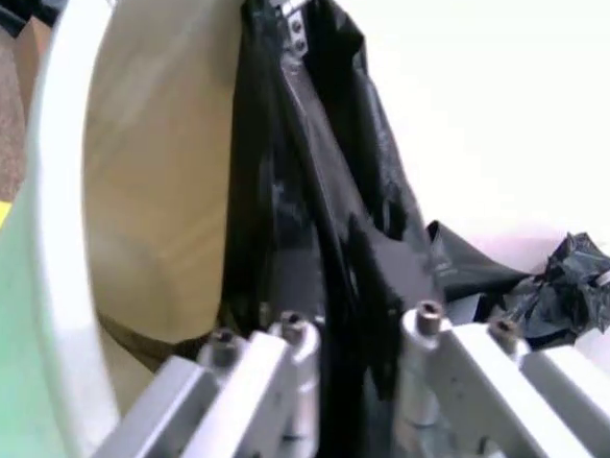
Operator: Which is nearest the camera out of the surface at x=581, y=314 and the surface at x=553, y=150?
Robot: Comparing how far the surface at x=581, y=314 and the surface at x=553, y=150 are from the camera, the nearer is the surface at x=581, y=314.
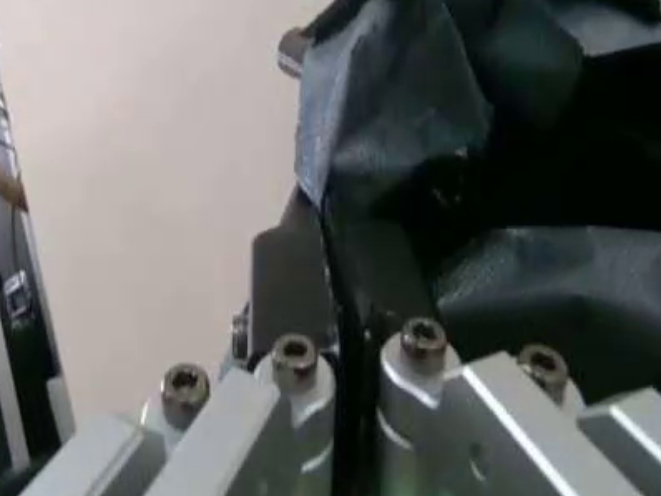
Operator: Which is nearest the camera out of the surface at x=220, y=292 and the surface at x=103, y=369?
Robot: Comparing how far the surface at x=220, y=292 and the surface at x=103, y=369 are from the camera, the nearer is the surface at x=220, y=292.
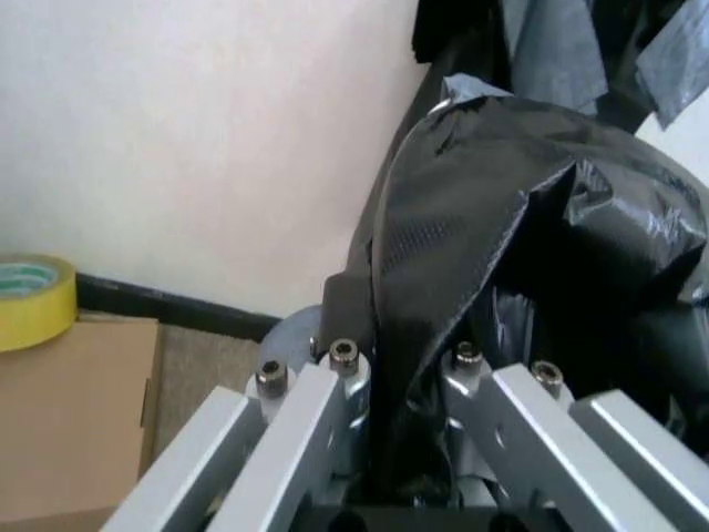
Operator: Which is nearest the camera out of the surface at x=398, y=71 and the surface at x=222, y=228?
Robot: Comparing how far the surface at x=398, y=71 and the surface at x=222, y=228 are from the camera, the nearer is the surface at x=398, y=71.
